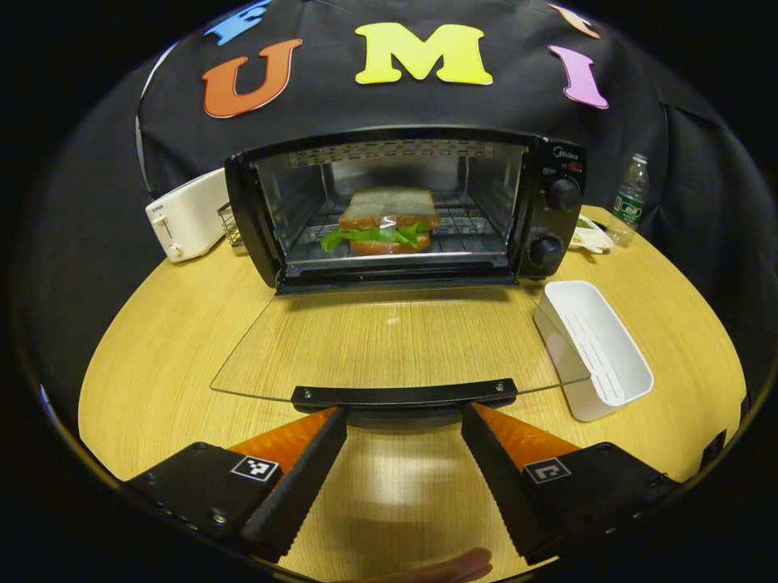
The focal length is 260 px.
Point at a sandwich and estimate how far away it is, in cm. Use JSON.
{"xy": [391, 218], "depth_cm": 24.8}
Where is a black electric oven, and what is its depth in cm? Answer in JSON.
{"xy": [513, 220], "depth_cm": 22.3}
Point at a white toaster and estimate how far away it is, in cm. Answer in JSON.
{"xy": [195, 232], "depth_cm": 34.2}
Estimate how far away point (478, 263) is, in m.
0.26
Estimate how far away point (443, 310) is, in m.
0.27
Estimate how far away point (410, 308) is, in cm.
27.2
